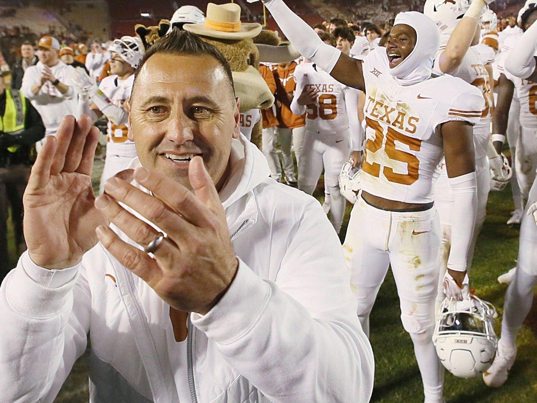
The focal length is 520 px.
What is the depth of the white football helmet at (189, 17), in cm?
212.8
